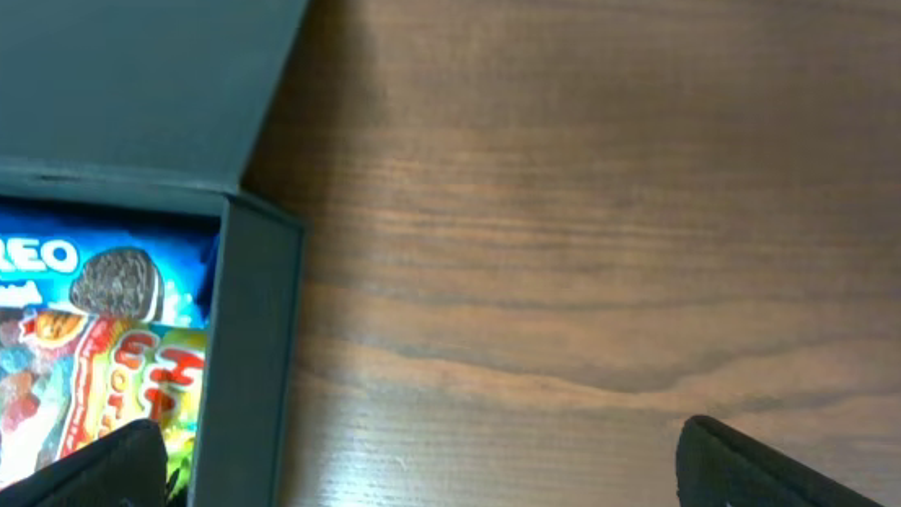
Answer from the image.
the blue Oreo packet at (0,253) depth along approach from the gripper tips: 13.3 cm
the blue Oreo packet at (0,253) L/R of the gripper: left
